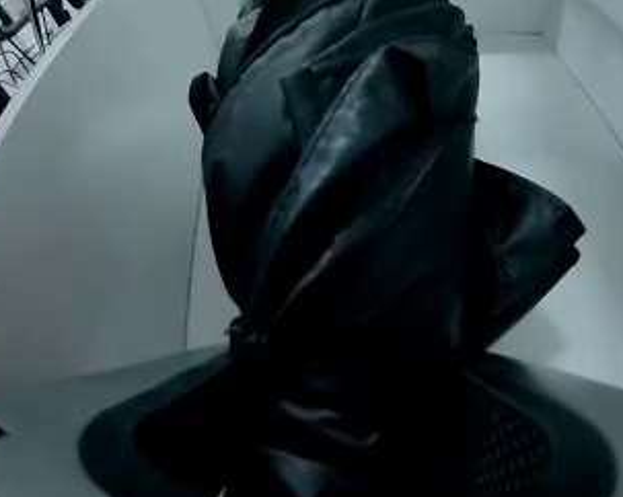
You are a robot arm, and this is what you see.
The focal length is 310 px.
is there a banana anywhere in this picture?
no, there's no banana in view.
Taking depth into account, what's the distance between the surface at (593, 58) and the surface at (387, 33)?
20.0 cm
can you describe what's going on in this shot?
a dark, folded bundle of shiny fabric that looks like a closed umbrella fills the middle of the view, right by the gripper at the bottom. behind it are plain pale surfaces with thin seams, and some dark thin-legged furniture shows in the top left corner. the whole picture has a cold bluish-grey tint.
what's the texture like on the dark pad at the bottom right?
it has a grid of small raised or dimpled marks on it.
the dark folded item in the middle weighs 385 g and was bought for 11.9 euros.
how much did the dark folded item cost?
11.9 euros
